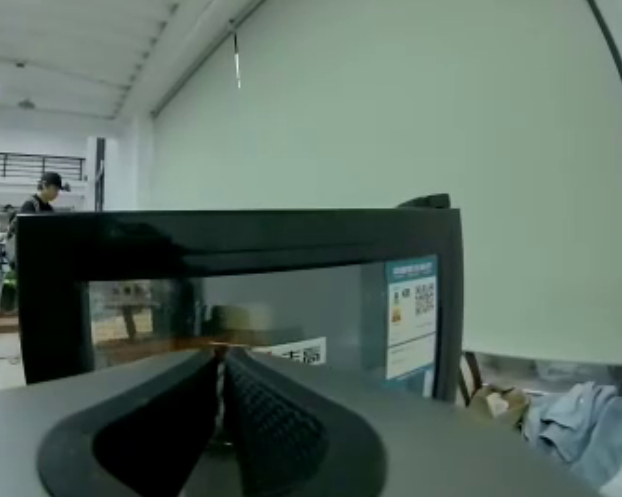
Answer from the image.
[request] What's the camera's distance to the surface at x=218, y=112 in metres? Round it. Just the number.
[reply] 1.8
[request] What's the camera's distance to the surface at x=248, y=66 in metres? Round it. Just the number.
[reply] 1.6
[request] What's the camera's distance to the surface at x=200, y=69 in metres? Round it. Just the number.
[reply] 1.9
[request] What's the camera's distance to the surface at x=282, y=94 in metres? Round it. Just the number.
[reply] 1.4
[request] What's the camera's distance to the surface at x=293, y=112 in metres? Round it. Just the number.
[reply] 1.4
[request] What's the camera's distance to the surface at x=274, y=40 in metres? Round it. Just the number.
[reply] 1.4
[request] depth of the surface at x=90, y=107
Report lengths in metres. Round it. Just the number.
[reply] 2.6
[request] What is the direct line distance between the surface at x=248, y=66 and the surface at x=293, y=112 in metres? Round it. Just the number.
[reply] 0.6
